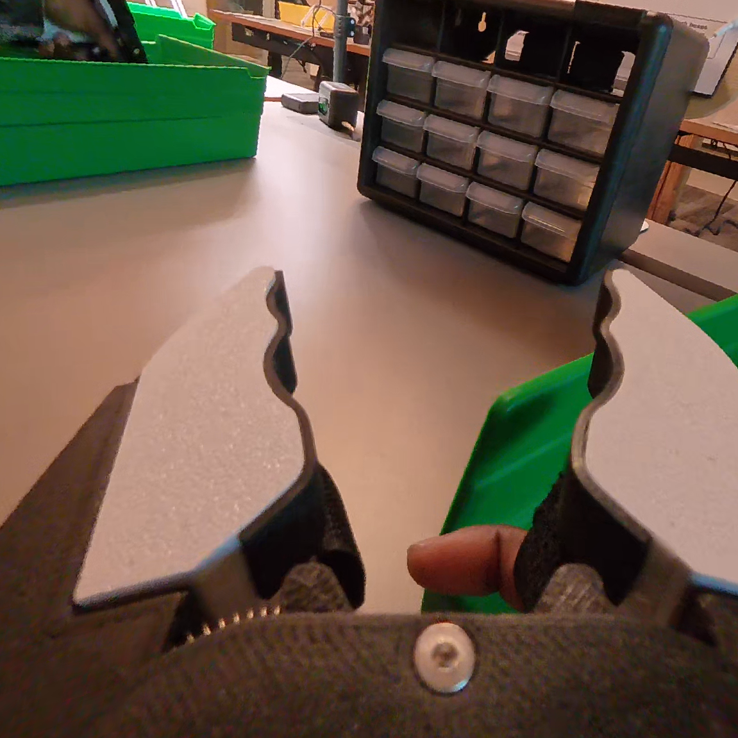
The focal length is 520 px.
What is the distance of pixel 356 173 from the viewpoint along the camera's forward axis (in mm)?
627

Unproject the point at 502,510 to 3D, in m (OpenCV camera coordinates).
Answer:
(0.043, 0.042, 0.163)

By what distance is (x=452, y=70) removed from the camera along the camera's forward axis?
0.415m

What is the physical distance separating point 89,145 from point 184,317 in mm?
263

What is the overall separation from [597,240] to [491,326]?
0.410ft

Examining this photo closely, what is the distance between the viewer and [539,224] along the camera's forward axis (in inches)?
16.21

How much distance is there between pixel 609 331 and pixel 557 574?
0.052 meters

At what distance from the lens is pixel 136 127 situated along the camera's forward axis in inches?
19.79

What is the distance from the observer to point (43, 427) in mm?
257

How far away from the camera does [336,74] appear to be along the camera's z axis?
3.335ft

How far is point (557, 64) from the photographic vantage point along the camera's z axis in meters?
0.386

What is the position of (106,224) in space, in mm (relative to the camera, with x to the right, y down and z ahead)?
(-202, -120, 431)

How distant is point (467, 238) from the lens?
1.552 ft

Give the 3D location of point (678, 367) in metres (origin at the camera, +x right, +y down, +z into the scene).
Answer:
(0.056, -0.001, 0.086)

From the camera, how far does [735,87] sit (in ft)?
1.330

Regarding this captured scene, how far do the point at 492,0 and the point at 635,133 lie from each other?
0.153 m
